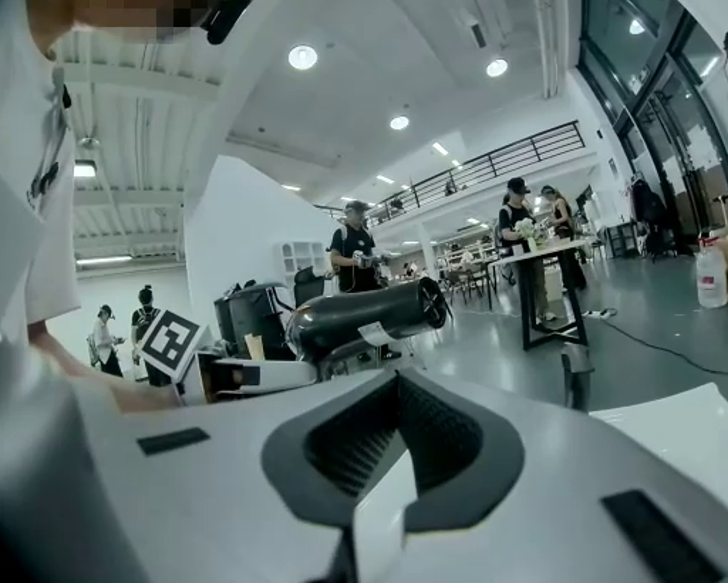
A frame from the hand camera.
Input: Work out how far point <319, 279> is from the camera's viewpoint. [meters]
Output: 2.4 m
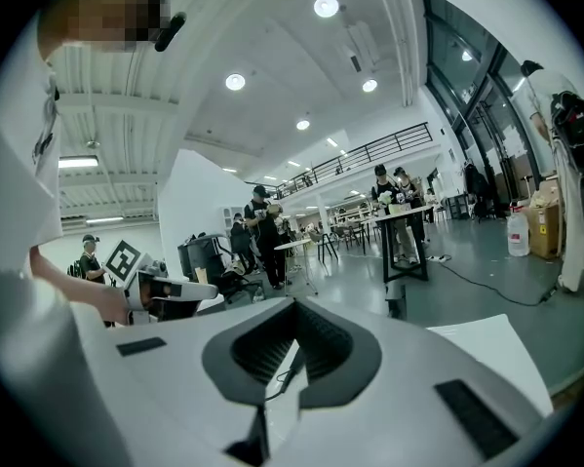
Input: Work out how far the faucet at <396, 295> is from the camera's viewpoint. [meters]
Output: 0.2 m
